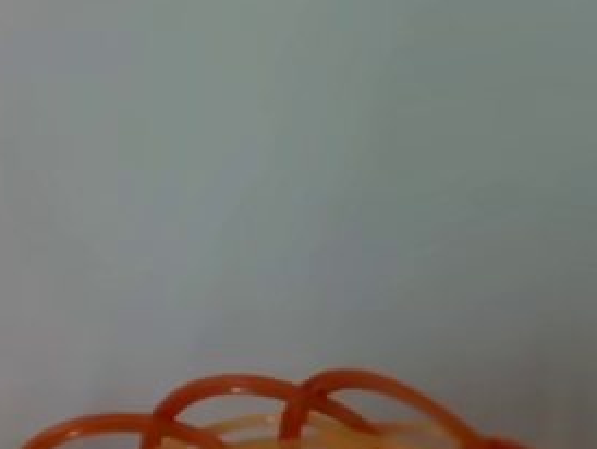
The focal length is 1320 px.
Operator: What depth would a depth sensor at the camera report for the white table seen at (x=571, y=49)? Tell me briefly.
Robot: I'd estimate 30.8 cm.
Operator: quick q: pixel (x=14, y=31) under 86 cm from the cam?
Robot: yes
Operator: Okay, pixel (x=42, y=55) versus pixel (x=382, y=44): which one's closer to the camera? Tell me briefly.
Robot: Pixel (x=382, y=44), I think.
